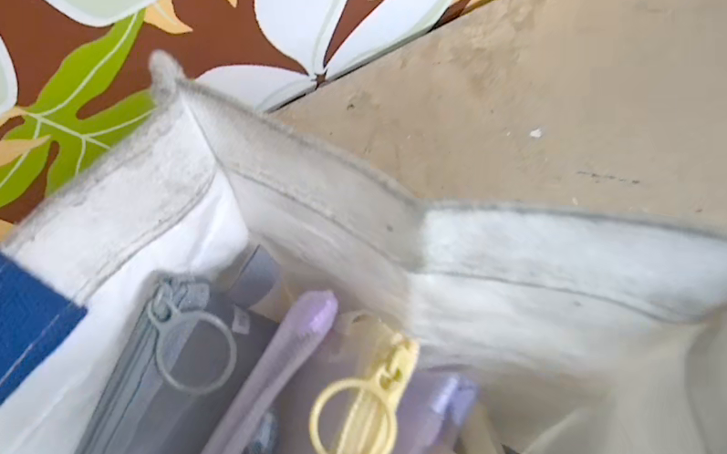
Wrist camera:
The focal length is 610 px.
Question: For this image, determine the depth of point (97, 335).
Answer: 17.0 centimeters

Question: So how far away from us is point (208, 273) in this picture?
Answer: 18.4 centimeters

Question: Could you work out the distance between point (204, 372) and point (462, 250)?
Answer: 7.9 centimeters

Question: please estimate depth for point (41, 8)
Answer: 33.0 centimeters

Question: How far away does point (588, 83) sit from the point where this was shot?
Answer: 42.6 centimeters

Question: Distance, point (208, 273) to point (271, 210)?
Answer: 3.2 centimeters

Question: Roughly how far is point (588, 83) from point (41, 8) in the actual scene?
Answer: 31.9 centimeters

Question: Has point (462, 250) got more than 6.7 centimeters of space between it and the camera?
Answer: yes

